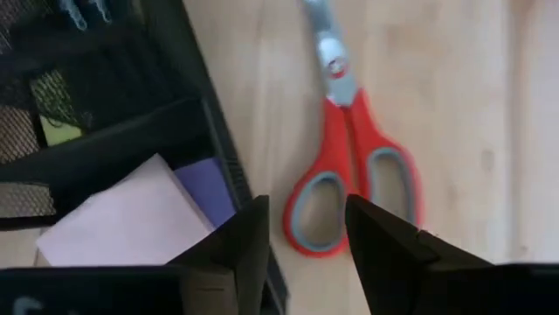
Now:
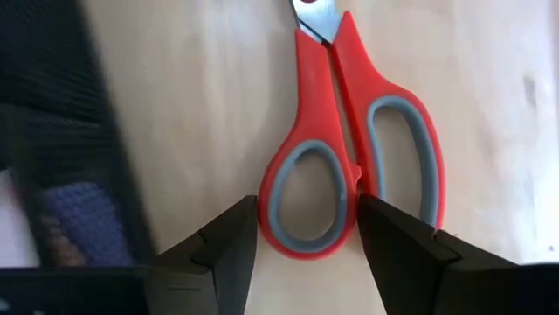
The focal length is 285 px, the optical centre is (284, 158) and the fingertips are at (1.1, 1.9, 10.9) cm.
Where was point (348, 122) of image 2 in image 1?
[355, 163]
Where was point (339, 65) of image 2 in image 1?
[352, 122]
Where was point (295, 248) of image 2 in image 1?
[310, 247]
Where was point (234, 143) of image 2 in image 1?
[268, 169]
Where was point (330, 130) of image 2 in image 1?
[341, 165]
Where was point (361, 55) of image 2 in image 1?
[368, 118]
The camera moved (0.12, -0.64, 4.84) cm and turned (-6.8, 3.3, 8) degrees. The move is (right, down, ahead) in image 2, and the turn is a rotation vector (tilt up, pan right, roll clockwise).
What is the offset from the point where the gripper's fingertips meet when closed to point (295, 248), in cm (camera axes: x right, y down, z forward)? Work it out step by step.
Same point in image 1: (310, 247)
Lens distortion: small
Without the rotation = (310, 247) rotated by (6.8, -3.3, -8) degrees = (302, 208)
Disparity in y = 208 - 248 = -40 px
Pixels from centre = 208 - 158 = 50 px
Depth = (focal length * move down - pixels from centre * move ahead) / disparity = (285 * (-0.64) - 50 * 4.84) / (-40) = (-182.4 - 242) / (-40) = -424.4 / (-40) = 10.6 cm
Right of the camera = (x - centre x) * depth / focal length = (295 - 284) * 10.6 / 285 = 0.4 cm
Down from the camera = (y - centre y) * depth / focal length = (248 - 158) * 10.6 / 285 = 3.3 cm
Offset = (right, down, depth) - fingertips = (0.4, 3.3, 10.6) - (1.1, 1.9, 10.9) = (-0.7, 1.4, -0.3) cm
Between the fingers? maybe
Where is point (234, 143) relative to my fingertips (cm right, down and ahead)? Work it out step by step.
Same point in image 1: (268, 169)
Lens distortion: small, but the parallax is too slight for a reliable depth
Estimated depth ≈ 11.4 cm
Right of the camera = (x - centre x) * depth / focal length = (234 - 284) * 11.4 / 285 = -2.0 cm
Down from the camera = (y - centre y) * depth / focal length = (143 - 158) * 11.4 / 285 = -0.6 cm
Offset = (right, down, depth) - fingertips = (-2.0, -0.6, 11.4) - (1.1, 1.9, 10.9) = (-3.1, -2.5, 0.5) cm
Between the fingers? no
